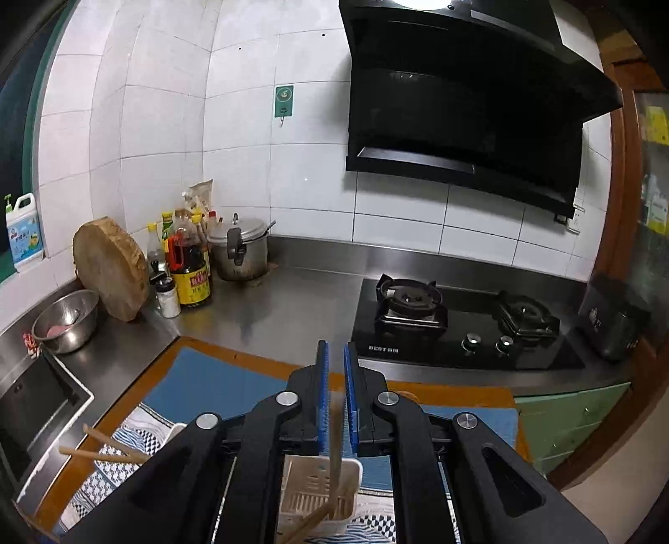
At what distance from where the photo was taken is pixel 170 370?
43.3 centimetres

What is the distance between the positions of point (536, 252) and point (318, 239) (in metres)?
0.897

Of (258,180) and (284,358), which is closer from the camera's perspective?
(284,358)

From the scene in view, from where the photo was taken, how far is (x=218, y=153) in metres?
0.887

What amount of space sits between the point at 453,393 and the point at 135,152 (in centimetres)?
108.3

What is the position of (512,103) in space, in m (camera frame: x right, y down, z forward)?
(0.586, -0.591, 0.527)

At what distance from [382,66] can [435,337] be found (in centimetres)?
83.5

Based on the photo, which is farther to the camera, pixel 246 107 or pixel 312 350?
pixel 246 107

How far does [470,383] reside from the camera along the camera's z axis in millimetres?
488

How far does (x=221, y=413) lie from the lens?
0.369 m

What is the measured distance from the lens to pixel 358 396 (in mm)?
83

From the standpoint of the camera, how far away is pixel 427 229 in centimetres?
87.6

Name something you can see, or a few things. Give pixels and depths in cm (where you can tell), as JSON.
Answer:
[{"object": "wall stand bottles", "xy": [190, 268], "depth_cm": 65.7}, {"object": "white holder", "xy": [293, 502]}, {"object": "chopstick", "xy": [335, 444]}, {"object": "stove", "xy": [460, 331], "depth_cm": 66.6}, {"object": "pot", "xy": [241, 249], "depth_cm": 71.7}, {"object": "range hood", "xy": [460, 105], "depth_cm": 58.8}]

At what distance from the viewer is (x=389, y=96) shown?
630 mm

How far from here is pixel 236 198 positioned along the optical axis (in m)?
0.959

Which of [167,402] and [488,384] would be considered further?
[488,384]

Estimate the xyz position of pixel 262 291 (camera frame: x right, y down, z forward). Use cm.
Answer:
(-23.0, 2.3, 81.7)

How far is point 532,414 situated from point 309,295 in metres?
0.778
